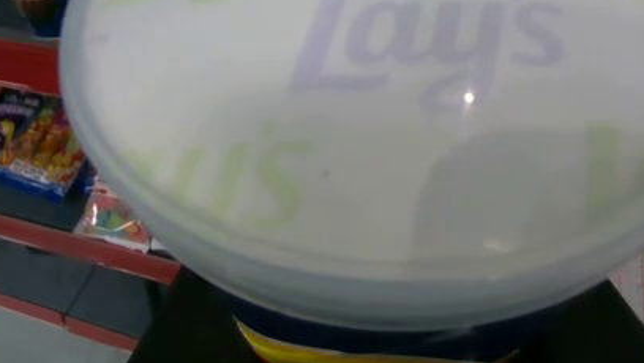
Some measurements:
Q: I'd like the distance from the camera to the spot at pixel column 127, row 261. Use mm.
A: 780
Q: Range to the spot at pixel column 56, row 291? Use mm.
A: 1187
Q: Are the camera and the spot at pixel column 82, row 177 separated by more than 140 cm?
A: nope
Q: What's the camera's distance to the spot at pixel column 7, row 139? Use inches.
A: 34.6
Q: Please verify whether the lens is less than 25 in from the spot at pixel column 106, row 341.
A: nope
